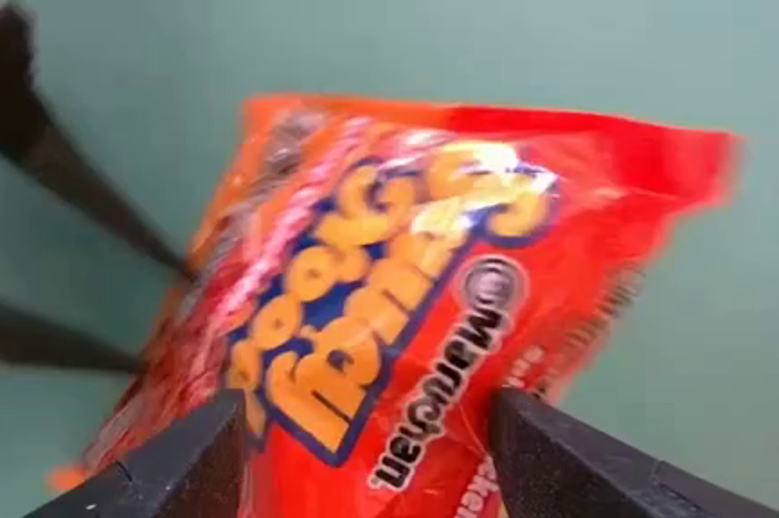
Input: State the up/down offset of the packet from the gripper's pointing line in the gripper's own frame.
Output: 0.032 m up relative to the gripper axis.
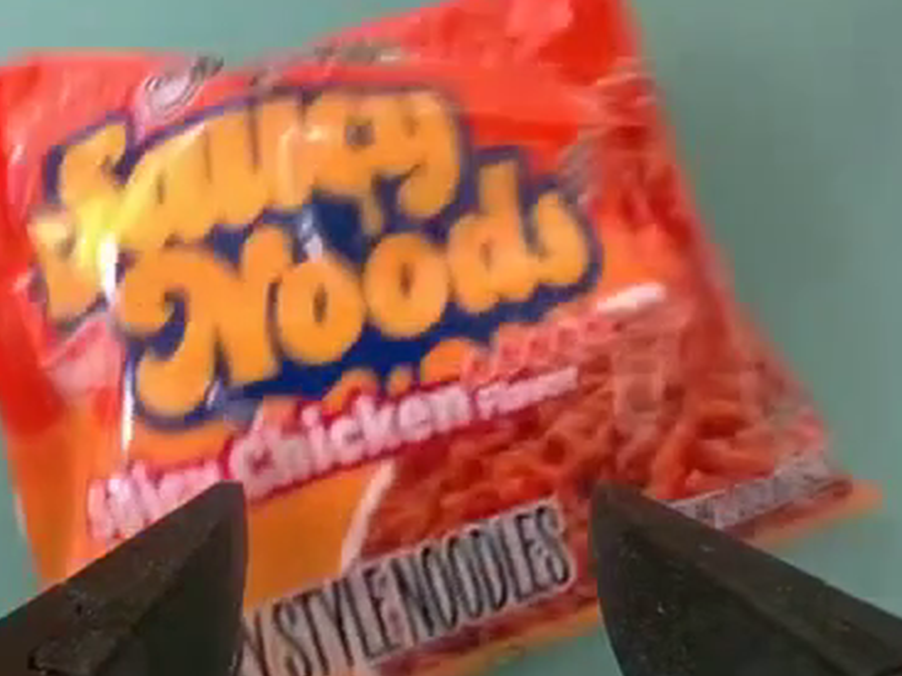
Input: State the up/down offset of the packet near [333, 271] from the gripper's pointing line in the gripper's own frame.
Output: 0.030 m up relative to the gripper axis.
